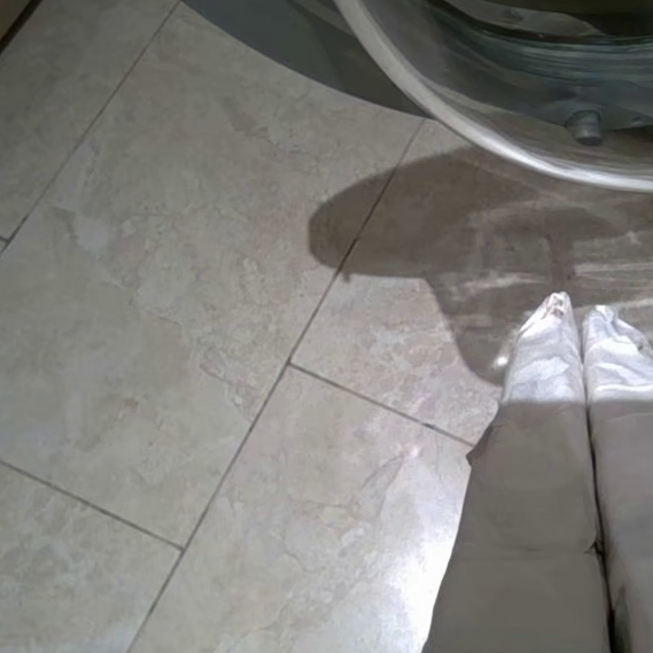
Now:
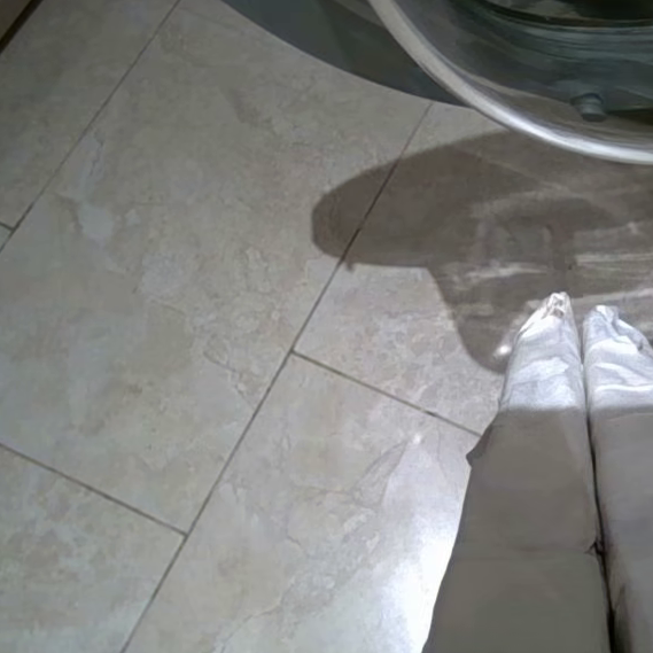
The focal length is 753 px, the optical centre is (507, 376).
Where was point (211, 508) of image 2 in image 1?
[208, 523]
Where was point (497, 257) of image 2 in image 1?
[495, 267]
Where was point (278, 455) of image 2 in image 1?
[275, 468]
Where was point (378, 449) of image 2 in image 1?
[375, 462]
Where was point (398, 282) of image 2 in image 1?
[396, 293]
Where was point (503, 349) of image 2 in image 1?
[501, 360]
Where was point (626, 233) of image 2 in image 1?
[625, 243]
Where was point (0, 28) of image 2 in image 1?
out of view
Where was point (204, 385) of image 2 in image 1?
[201, 397]
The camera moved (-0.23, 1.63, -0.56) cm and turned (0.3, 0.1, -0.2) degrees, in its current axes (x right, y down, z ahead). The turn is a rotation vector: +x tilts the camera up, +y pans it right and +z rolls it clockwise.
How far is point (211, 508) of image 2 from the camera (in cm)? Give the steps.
Match in image 1: (208, 523)
Lens distortion: small
Without the rotation = (208, 523) rotated by (-0.3, -0.1, 0.2) degrees = (206, 526)
Disparity in y = 526 − 508 = 18 px
Pixels from centre = 526 − 376 = 150 px
Depth = (focal length × move down − pixels from centre × move ahead) / disparity = (753 × 1.63 − 150 × (-0.56)) / 18 = (1227.39 − (-84)) / 18 = 1311.39 / 18 = 72.9 cm
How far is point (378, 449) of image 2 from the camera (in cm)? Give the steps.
Match in image 1: (375, 462)
Lens distortion: small
Without the rotation = (375, 462) rotated by (-0.3, -0.1, 0.2) degrees = (373, 466)
Disparity in y = 466 − 449 = 17 px
Pixels from centre = 466 − 376 = 90 px
Depth = (focal length × move down − pixels from centre × move ahead) / disparity = (753 × 1.63 − 90 × (-0.56)) / 17 = (1227.39 − (-50.4)) / 17 = 1277.79 / 17 = 75.2 cm
